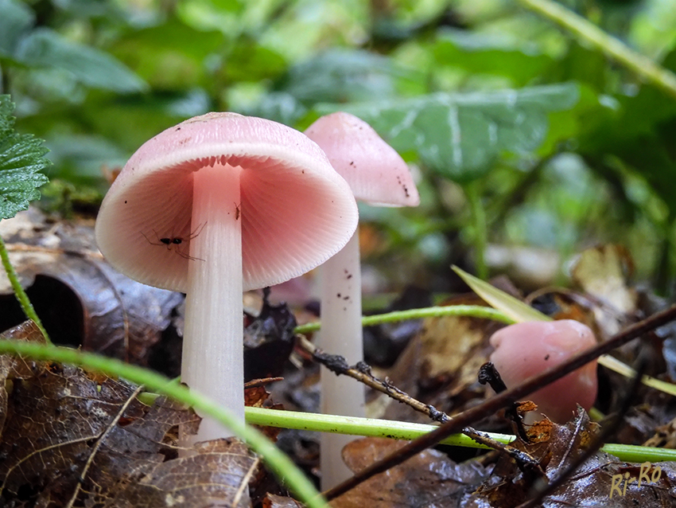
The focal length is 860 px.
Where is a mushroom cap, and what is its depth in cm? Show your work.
Location: (267, 206)
Edges: (100, 211), (351, 192)
Apparent size = √((351 − 100)² + (211 − 192)²) = 252 px
Real size ≈ 4.4 cm
Depth = focal length × real size ÷ apparent size = 860 × 4.4 ÷ 252 = 15.0 cm
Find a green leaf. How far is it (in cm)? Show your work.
Location: (465, 124)
Edges: (320, 112), (577, 100)
Apparent size = √((577 − 320)² + (112 − 100)²) = 257 px
Real size ≈ 7.0 cm
Depth = focal length × real size ÷ apparent size = 860 × 7.0 ÷ 257 = 23.4 cm
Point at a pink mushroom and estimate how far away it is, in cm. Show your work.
Location: (343, 268)
Edges: (331, 485), (363, 122)
Apparent size = √((363 − 331)² + (485 − 122)²) = 364 px
Real size ≈ 7.2 cm
Depth = focal length × real size ÷ apparent size = 860 × 7.2 ÷ 364 = 17.0 cm
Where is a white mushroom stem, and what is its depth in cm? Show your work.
Location: (214, 298)
Edges: (211, 439), (216, 164)
Apparent size = √((216 − 211)² + (439 − 164)²) = 275 px
Real size ≈ 4.5 cm
Depth = focal length × real size ÷ apparent size = 860 × 4.5 ÷ 275 = 14.1 cm
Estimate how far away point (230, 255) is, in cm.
14.5
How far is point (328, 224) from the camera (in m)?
0.152
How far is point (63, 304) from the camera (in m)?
0.175
